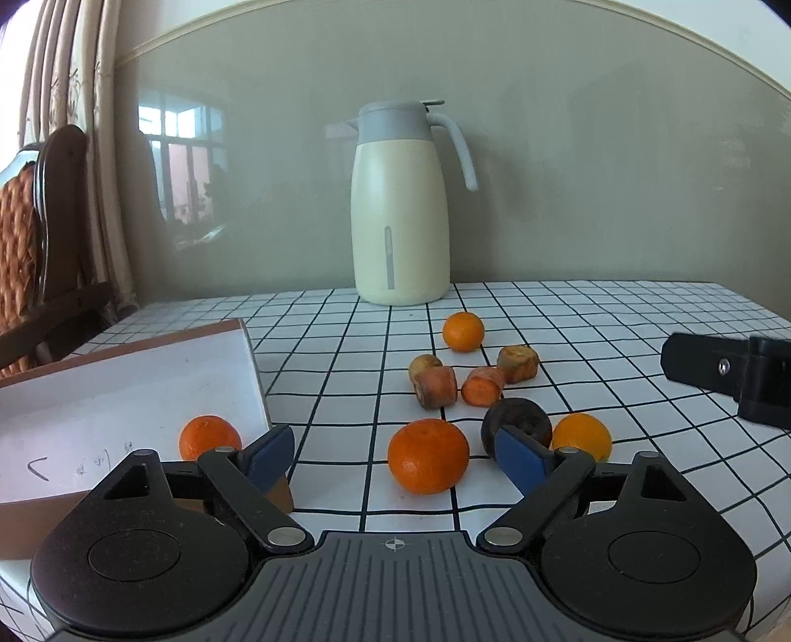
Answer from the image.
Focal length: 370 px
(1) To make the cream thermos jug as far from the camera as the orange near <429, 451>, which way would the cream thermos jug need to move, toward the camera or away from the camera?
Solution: Toward the camera
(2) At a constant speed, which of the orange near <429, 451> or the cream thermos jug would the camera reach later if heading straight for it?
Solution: The cream thermos jug
